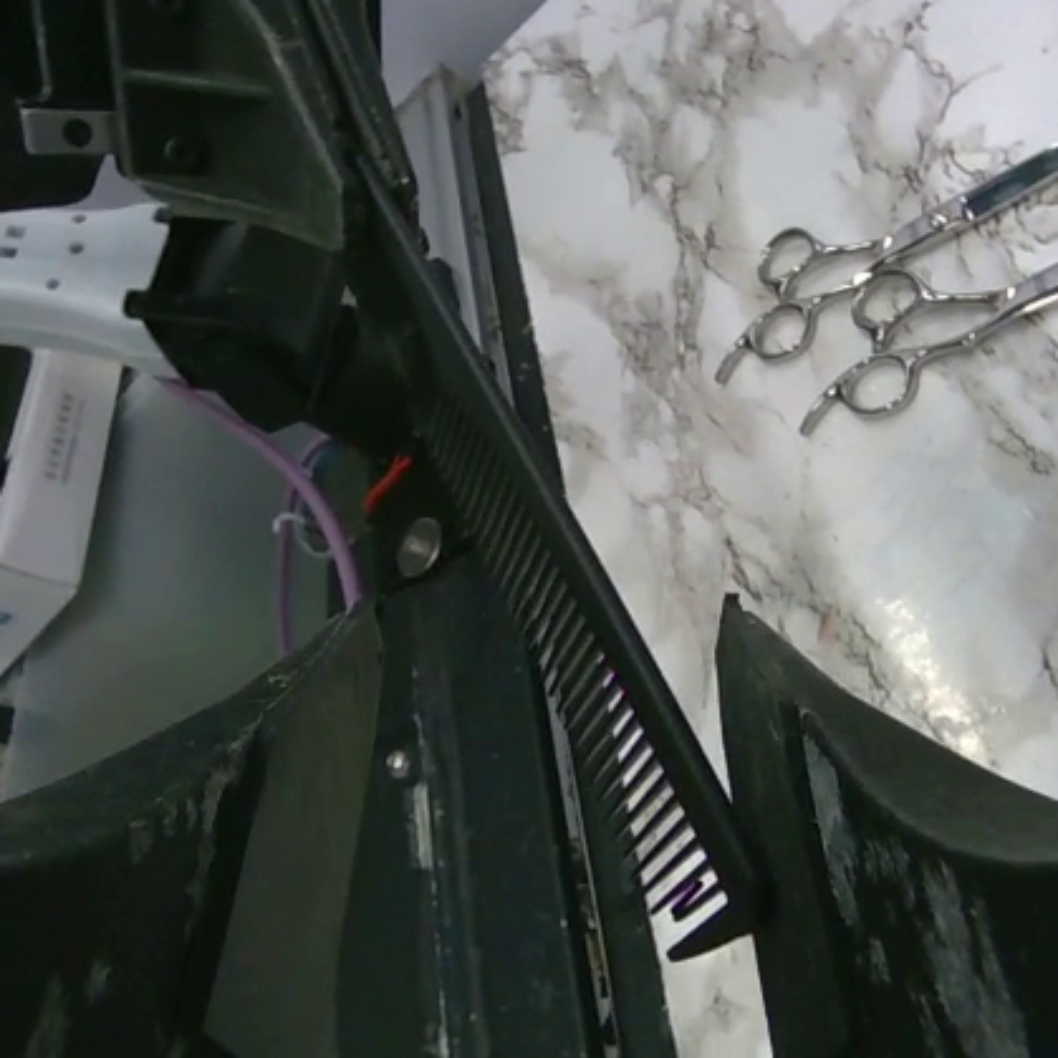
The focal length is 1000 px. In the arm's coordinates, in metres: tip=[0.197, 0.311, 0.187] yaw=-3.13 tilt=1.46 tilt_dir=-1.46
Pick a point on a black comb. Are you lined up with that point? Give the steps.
Black comb: pixel (640, 761)
Spot straight below the gripper: (547, 633)
Error right in the image ≈ 0.013 m
Error up in the image ≈ -0.020 m
Image right, in the arm's axes = (cos(yaw), sin(yaw)) = (cos(-3.13), sin(-3.13)) = (-1.000, -0.012)
Image up, in the arm's axes = (-sin(yaw), cos(yaw)) = (0.012, -1.000)
Move = error right × image right + error up × image up = 0.013 × (-1.000, -0.012) + (-0.020) × (0.012, -1.000) = (-0.013, 0.020) m
Target = tip + move = (0.197, 0.311) + (-0.013, 0.020) = (0.184, 0.331) m
Length of the move = √((-0.013)² + 0.020²) = 0.024 m
Lined up (within 0.02 m)? 0.024 ≥ 0.02, so no
